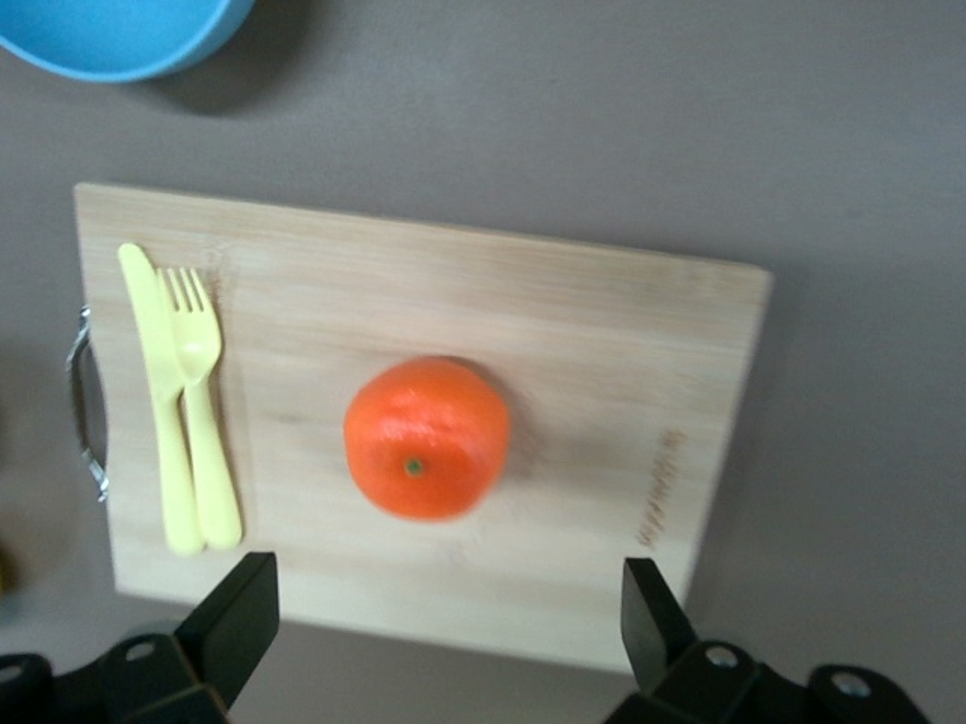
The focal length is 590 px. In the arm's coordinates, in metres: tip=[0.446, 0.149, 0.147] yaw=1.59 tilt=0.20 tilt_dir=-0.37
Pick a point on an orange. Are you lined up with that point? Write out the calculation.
Orange: at (427, 426)
Going straight down, the gripper lands at: (479, 455)
Gap right in the picture ≈ -0.022 m
Gap up in the picture ≈ 0.014 m
Picture right, in the arm's axes = (cos(yaw), sin(yaw)) = (cos(1.59), sin(1.59)) = (-0.019, 1.000)
Picture up, in the arm's axes = (-sin(yaw), cos(yaw)) = (-1.000, -0.019)
Move = gap right × picture right + gap up × picture up = -0.022 × (-0.019, 1.000) + 0.014 × (-1.000, -0.019) = (-0.014, -0.022) m
Goal = tip + move = (0.446, 0.149) + (-0.014, -0.022) = (0.432, 0.127) m
Distance to move = √((-0.014)² + (-0.022)²) = 0.026 m
Lined up (within 0.02 m)? 0.026 ≥ 0.02, so no
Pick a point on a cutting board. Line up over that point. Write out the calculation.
Cutting board: at (615, 350)
Going straight down, the gripper lands at: (479, 455)
Gap right in the picture ≈ 0.062 m
Gap up in the picture ≈ 0.035 m
Picture right, in the arm's axes = (cos(yaw), sin(yaw)) = (cos(1.59), sin(1.59)) = (-0.019, 1.000)
Picture up, in the arm's axes = (-sin(yaw), cos(yaw)) = (-1.000, -0.019)
Move = gap right × picture right + gap up × picture up = 0.062 × (-0.019, 1.000) + 0.035 × (-1.000, -0.019) = (-0.036, 0.061) m
Goal = tip + move = (0.446, 0.149) + (-0.036, 0.061) = (0.410, 0.210) m
Distance to move = √((-0.036)² + 0.061²) = 0.071 m
Already lined up (within 0.02 m)? 0.071 ≥ 0.02, so no
